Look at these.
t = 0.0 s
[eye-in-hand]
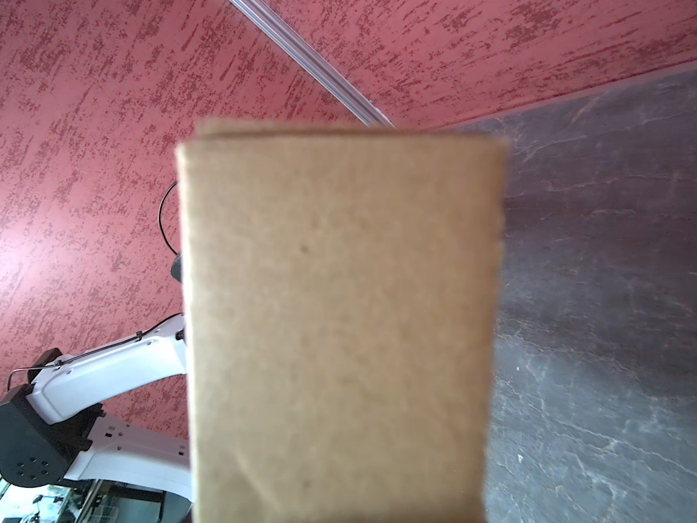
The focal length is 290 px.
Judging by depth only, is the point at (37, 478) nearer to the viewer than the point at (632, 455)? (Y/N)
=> N
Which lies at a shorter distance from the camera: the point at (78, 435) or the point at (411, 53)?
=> The point at (78, 435)
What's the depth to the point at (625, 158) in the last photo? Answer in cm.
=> 35.1 cm
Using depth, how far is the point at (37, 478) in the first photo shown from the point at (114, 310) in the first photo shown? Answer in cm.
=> 37.9 cm
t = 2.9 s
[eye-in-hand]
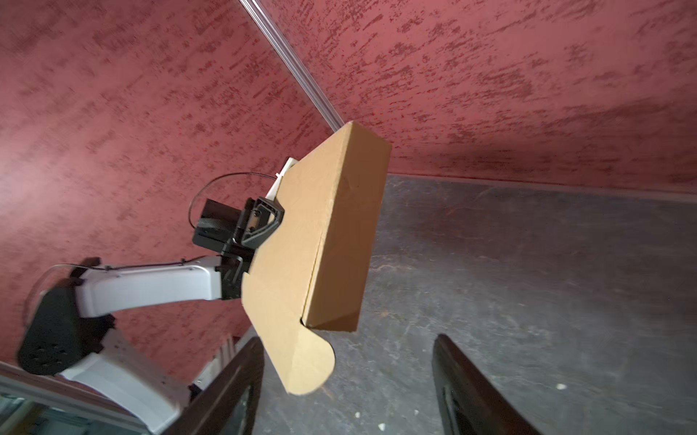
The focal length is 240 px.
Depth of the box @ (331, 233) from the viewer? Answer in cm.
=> 17.4 cm
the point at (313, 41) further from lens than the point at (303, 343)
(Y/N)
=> Y
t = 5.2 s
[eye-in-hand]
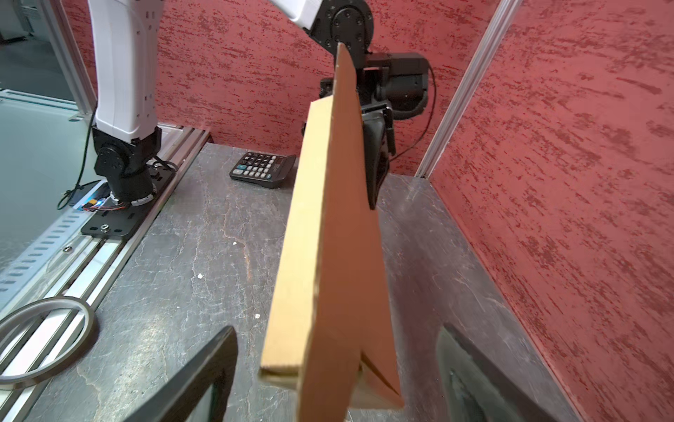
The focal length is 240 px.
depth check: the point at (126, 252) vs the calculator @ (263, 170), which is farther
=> The calculator @ (263, 170)
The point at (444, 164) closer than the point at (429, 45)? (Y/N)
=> N
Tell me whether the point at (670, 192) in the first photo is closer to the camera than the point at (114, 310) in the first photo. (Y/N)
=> Y
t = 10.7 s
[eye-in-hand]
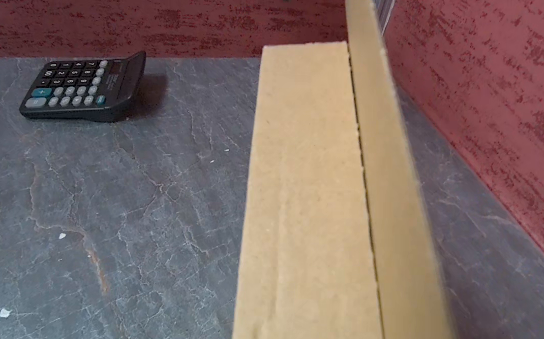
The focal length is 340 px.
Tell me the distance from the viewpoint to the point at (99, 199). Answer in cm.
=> 40.5 cm
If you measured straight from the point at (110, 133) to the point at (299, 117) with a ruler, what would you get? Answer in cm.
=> 42.2 cm
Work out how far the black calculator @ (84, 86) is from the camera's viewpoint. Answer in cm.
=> 50.3 cm
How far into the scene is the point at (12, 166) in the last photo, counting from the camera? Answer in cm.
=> 42.4 cm
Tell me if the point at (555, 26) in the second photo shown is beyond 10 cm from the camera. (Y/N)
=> Y
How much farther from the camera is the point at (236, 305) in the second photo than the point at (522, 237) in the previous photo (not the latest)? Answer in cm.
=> 30.2 cm
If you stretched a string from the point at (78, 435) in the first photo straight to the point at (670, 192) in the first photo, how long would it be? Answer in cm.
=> 70.6 cm
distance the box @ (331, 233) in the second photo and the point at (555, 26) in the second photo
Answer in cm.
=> 37.3 cm
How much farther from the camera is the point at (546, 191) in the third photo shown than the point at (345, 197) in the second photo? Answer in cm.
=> 28.6 cm
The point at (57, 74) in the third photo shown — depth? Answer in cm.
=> 62.1 cm
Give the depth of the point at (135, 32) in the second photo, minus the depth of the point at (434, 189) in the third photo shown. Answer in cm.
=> -21.9 cm
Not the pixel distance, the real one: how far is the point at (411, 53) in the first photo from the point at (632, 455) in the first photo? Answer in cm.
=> 59.1 cm
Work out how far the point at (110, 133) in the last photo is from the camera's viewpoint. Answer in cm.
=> 48.1 cm
